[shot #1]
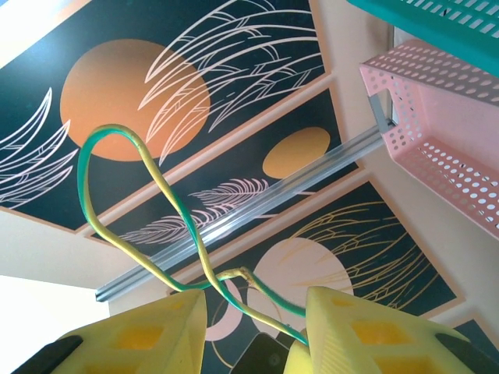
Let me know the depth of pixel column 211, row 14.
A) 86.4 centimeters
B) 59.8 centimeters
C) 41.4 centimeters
C
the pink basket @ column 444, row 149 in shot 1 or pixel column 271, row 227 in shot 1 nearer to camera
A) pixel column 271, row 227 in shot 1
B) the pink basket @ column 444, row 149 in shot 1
B
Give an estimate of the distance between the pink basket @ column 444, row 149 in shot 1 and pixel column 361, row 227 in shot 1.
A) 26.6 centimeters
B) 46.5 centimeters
A
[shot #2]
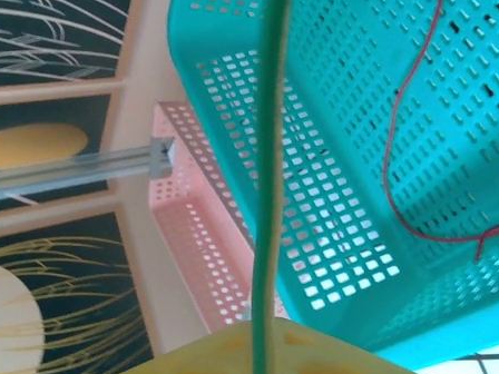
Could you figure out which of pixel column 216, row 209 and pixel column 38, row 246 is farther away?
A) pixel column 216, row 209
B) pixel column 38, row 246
B
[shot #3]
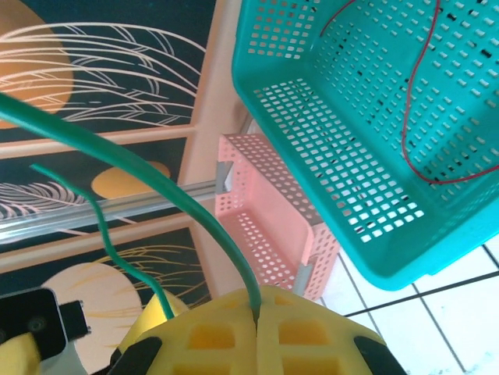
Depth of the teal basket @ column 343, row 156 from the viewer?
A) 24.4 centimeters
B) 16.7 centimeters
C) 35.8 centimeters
C
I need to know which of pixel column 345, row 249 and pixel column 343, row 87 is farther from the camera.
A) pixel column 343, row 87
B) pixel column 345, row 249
A
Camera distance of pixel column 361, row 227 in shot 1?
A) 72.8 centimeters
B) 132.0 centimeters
A
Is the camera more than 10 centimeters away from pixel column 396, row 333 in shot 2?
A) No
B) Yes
B
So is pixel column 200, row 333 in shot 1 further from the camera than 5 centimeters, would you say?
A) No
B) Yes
B
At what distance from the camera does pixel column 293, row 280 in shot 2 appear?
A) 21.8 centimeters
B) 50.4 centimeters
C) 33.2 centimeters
C
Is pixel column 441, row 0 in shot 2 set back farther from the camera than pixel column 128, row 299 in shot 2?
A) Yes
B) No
B
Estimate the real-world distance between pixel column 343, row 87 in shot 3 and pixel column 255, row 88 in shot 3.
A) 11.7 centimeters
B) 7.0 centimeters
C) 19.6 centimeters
A
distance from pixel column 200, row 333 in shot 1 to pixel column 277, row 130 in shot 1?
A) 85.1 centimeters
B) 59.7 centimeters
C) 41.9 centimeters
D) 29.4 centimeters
B
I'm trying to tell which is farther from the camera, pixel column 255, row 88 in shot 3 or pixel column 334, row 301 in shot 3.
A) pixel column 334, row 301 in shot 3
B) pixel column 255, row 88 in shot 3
A
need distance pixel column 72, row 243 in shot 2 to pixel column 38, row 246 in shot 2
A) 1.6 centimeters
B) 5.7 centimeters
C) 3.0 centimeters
B
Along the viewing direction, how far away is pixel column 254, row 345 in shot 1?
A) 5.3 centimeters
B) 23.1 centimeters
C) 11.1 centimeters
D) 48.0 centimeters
B
